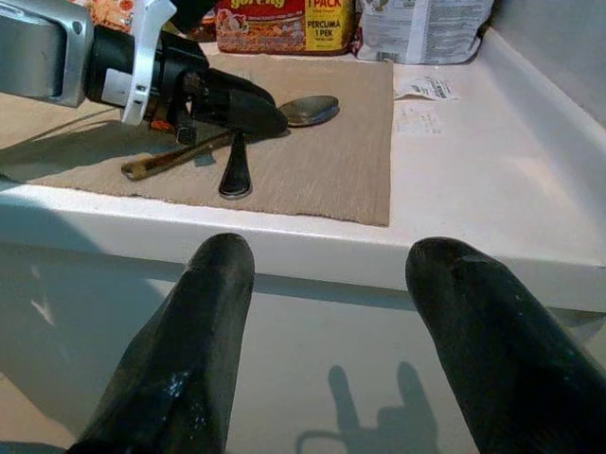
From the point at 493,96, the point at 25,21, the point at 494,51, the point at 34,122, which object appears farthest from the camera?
the point at 494,51

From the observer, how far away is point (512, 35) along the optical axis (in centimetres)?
39.5

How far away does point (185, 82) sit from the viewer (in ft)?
0.803

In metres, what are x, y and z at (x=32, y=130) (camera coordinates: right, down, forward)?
(-0.225, -0.077, 0.320)

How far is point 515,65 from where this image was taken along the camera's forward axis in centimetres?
36.4

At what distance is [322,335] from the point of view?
0.915ft

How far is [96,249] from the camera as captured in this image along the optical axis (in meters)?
0.249

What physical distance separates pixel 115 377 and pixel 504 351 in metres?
0.063

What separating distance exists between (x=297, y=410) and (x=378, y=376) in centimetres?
10.2

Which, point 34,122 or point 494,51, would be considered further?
point 494,51

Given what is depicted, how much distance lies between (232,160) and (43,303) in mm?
199

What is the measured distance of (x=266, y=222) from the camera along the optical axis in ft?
0.732

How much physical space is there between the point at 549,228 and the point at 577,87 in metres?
0.127

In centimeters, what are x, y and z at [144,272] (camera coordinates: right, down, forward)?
(-10.9, 3.4, 26.5)

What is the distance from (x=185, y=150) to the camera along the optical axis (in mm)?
285

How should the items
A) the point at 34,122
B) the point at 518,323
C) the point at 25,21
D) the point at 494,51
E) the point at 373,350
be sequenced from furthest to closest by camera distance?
the point at 494,51, the point at 34,122, the point at 373,350, the point at 25,21, the point at 518,323

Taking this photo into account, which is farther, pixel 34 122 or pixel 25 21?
pixel 34 122

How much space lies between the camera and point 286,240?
0.219 m

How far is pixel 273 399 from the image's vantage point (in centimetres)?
35.2

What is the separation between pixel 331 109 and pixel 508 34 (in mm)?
234

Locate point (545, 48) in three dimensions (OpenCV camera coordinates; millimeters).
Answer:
(207, -148, 323)

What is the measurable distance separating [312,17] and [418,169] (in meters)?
0.308

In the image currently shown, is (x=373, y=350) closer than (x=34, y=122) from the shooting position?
Yes
